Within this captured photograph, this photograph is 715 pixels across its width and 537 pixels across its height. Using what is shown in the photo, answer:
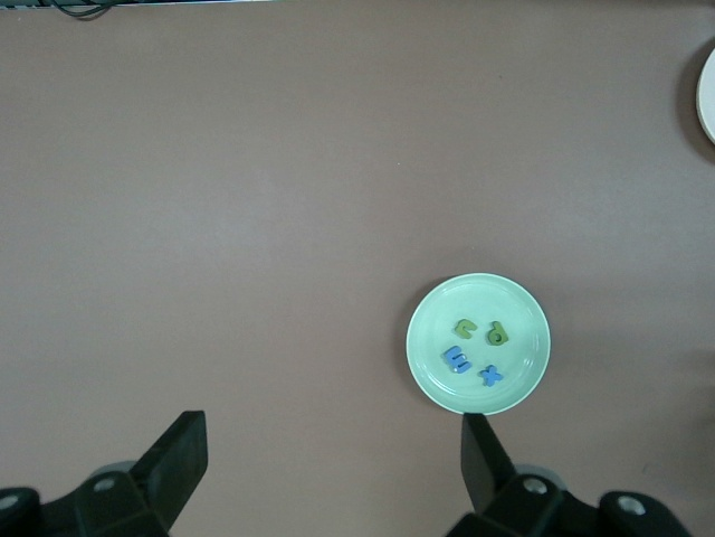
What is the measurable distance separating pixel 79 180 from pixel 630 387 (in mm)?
854

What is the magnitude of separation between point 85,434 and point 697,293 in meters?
0.919

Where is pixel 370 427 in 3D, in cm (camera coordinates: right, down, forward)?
(1.4, 22.6, 63.2)

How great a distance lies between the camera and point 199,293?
0.628 m

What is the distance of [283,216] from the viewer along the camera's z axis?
2.038 feet

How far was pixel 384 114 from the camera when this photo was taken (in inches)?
24.13

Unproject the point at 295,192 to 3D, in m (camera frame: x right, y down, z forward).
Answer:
(-0.094, -0.115, 0.620)

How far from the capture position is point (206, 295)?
2.060 ft

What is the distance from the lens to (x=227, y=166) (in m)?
0.619

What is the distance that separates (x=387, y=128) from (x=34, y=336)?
0.600 metres

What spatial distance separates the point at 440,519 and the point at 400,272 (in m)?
0.371

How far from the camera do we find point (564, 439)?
62.8 centimetres

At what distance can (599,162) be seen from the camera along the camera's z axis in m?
0.611

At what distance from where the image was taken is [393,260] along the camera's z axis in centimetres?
62.2

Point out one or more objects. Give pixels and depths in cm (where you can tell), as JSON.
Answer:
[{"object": "cream-white plate", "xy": [706, 94]}, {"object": "green plate", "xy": [513, 309], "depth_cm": 61.2}]
